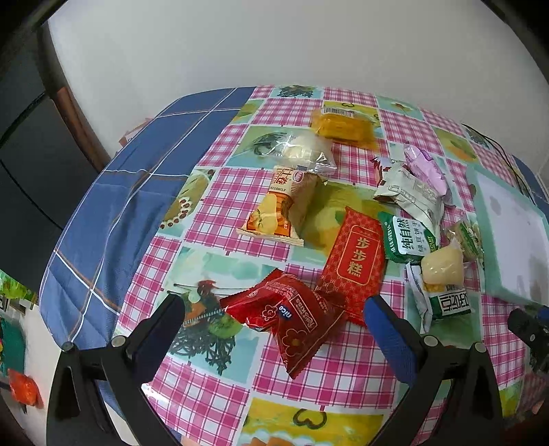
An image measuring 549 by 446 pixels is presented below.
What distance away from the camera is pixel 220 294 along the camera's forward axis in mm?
192

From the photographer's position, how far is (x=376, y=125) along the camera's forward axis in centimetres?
31.7

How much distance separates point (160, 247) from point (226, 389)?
0.17 metres

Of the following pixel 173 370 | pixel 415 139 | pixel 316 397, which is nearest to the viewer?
pixel 316 397

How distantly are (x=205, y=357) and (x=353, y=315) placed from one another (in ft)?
0.45

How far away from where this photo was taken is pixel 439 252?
14.1 cm

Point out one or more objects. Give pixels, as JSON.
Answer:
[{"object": "brown wooden post", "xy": [78, 120]}, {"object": "wall", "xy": [275, 45]}, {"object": "teal box", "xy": [511, 220]}]

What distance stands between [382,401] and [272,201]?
209 millimetres

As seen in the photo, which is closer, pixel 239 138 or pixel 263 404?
pixel 263 404

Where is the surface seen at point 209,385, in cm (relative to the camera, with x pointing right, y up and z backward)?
(-5.6, -13.1, -14.4)

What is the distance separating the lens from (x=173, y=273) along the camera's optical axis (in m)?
0.21

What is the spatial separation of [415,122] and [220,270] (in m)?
0.46

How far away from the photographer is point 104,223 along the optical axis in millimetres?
261

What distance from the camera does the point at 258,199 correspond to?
0.25 m

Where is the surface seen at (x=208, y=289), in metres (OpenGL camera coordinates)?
(-0.064, -0.052, -0.196)

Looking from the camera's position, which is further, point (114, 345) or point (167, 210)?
point (167, 210)

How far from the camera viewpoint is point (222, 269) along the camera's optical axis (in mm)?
206

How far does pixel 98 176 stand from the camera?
346 mm
